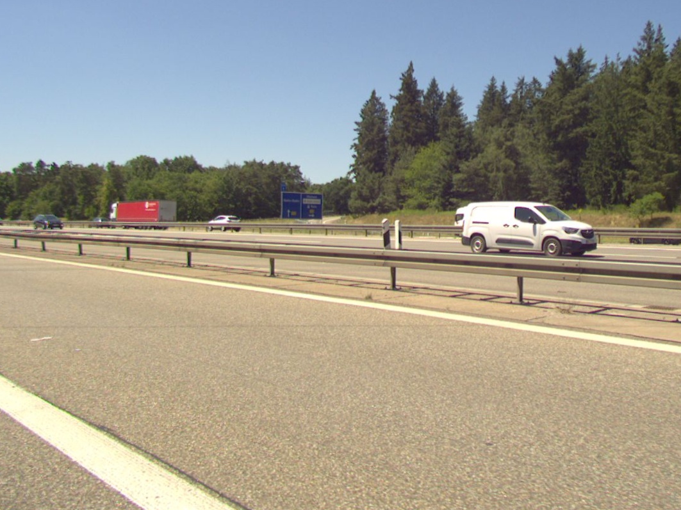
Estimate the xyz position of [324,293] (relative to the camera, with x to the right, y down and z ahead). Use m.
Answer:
(-0.28, 0.74, 13.00)

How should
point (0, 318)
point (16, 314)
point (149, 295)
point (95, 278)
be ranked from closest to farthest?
point (0, 318), point (16, 314), point (149, 295), point (95, 278)

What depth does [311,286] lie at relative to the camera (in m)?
14.5

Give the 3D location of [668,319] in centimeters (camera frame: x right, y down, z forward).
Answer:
(484, 95, 903)

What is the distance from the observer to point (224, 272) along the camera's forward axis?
1931cm

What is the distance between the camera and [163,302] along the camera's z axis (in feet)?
39.9

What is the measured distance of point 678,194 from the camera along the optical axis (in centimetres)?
7502

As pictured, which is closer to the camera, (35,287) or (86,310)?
(86,310)

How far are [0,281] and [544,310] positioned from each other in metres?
13.7

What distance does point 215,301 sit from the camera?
471 inches

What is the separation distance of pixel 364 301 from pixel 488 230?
1123 cm

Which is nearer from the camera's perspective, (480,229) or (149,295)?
(149,295)

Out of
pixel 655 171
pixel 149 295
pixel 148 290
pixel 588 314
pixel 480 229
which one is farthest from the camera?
pixel 655 171

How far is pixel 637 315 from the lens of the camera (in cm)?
954

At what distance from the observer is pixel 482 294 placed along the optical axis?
12.7m

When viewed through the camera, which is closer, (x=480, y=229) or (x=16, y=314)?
(x=16, y=314)

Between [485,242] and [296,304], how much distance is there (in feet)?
39.3

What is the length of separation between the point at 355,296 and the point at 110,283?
660 cm

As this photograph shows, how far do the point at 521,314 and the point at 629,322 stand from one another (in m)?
1.63

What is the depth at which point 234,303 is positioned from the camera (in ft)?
38.4

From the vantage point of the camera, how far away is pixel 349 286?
48.5 feet

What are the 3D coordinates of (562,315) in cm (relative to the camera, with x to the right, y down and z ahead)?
(343, 92, 961)

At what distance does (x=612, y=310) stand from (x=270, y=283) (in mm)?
8106
